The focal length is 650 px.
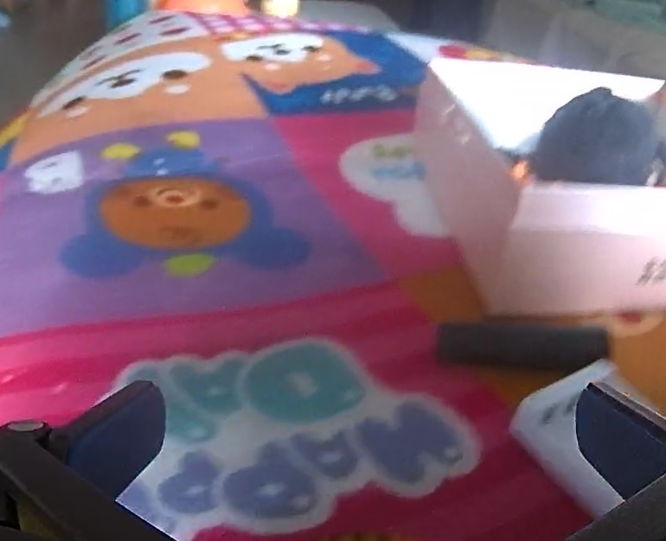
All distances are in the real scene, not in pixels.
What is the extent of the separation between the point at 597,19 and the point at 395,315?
58.75 inches

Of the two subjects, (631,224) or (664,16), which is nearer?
(631,224)

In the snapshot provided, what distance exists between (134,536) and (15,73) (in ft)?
8.196

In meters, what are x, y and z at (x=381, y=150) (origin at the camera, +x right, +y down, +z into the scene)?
(0.034, -0.084, 0.448)

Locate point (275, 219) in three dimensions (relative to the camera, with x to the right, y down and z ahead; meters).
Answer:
(-0.032, -0.028, 0.358)

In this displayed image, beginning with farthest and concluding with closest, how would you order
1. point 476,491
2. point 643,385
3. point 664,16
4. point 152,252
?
1. point 664,16
2. point 152,252
3. point 643,385
4. point 476,491

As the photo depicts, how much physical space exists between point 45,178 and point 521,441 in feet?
0.989

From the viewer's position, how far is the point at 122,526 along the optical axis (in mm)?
73

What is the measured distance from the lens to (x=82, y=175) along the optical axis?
1.205 ft

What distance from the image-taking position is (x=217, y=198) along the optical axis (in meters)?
0.369

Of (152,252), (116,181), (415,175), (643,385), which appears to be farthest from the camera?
(415,175)

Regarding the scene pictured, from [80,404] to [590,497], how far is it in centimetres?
18.6

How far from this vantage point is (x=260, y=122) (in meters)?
0.455

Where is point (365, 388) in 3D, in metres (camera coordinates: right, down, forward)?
(0.013, 0.047, 0.253)

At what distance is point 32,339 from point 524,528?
203 millimetres

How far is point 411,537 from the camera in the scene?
0.641 ft

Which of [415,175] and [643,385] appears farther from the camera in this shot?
[415,175]

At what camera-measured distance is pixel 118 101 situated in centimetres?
46.2

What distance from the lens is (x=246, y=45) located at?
0.581 metres

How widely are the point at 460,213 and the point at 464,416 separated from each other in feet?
0.434

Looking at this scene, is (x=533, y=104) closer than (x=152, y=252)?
No

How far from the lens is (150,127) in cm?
42.3

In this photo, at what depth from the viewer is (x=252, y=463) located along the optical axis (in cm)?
21.5
